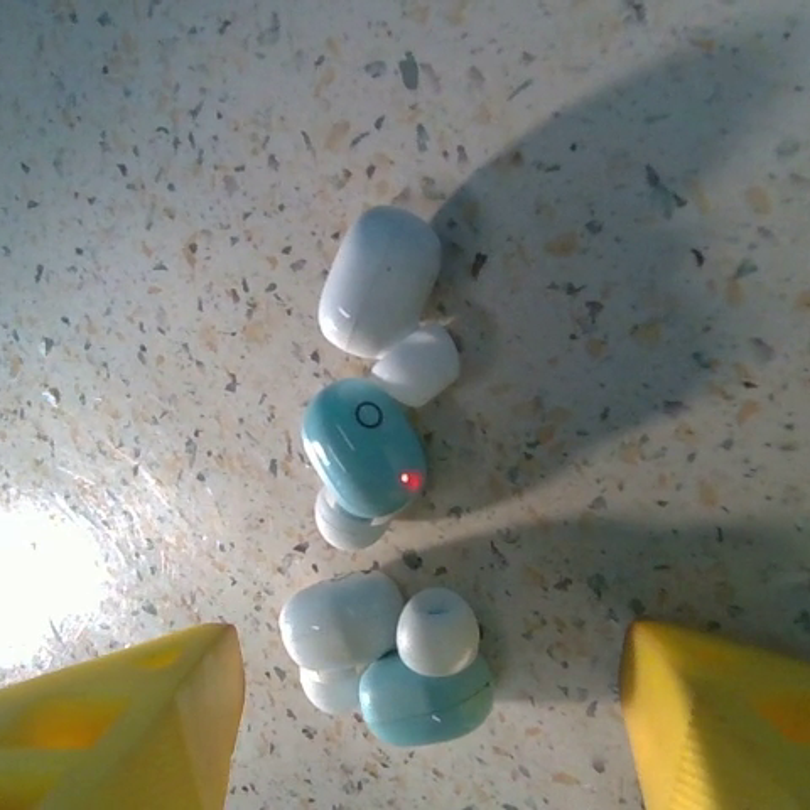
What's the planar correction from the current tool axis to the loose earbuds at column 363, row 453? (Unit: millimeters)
10 millimeters left, then 25 millimeters up.
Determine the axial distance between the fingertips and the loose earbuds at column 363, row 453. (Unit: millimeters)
13 millimeters.
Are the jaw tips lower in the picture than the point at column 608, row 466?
Yes.
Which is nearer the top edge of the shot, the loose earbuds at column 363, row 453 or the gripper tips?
The loose earbuds at column 363, row 453.
